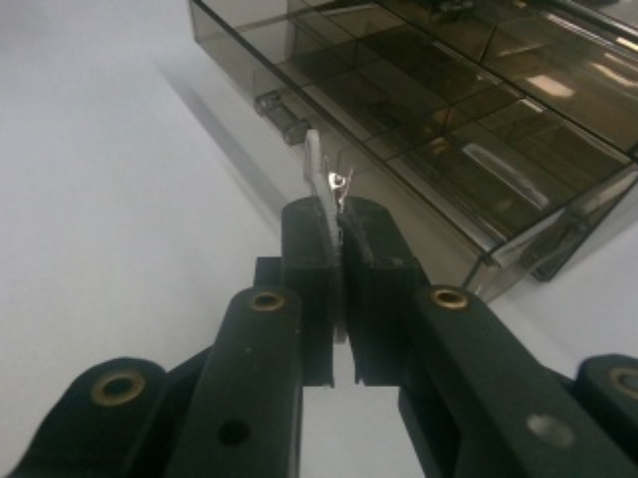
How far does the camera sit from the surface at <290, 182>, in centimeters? 24.0
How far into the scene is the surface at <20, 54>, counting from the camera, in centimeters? 29.1
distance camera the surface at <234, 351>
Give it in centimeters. 6.3
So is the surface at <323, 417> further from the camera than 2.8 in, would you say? yes
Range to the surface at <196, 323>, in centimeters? 17.6
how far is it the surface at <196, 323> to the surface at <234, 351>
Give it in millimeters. 121
